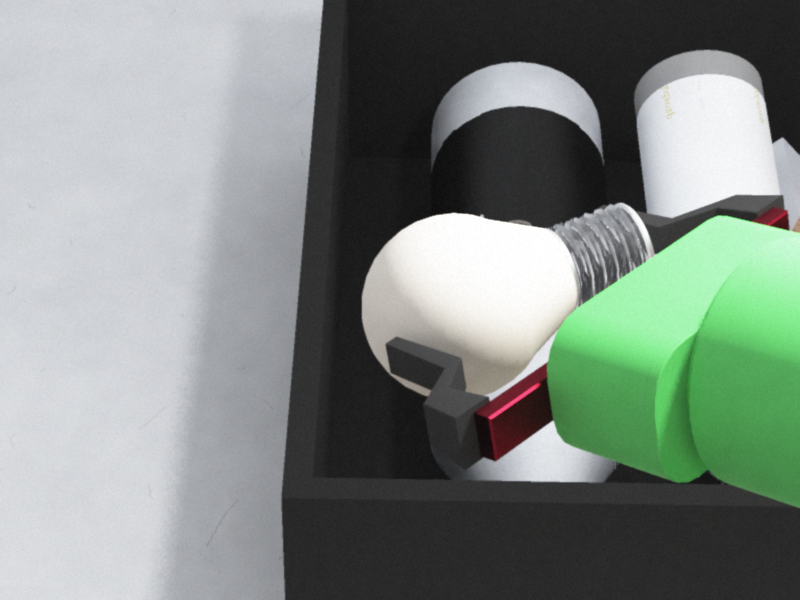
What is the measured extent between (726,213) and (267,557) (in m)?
0.41

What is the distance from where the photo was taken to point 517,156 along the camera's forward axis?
3.425 ft

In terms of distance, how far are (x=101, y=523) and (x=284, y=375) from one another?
0.13 m

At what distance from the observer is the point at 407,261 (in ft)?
1.92

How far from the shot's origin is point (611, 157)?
1.20m

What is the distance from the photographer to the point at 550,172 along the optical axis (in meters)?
1.04

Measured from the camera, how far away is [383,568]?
0.85m

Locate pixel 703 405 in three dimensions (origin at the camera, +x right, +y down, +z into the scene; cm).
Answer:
(7.3, 2.6, 52.5)

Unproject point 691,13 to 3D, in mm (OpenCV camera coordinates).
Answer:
(153, -150, 1138)

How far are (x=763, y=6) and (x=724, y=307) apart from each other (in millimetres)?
640

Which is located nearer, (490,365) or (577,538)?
(490,365)

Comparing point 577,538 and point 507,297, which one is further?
point 577,538

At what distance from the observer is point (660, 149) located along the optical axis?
3.223 feet

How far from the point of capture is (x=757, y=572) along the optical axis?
2.776 feet

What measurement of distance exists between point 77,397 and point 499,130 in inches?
9.56

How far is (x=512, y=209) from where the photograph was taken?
1.01 m

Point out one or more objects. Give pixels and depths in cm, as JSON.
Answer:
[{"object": "bulb", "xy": [494, 286], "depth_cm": 58.1}]

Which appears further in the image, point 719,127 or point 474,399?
point 719,127
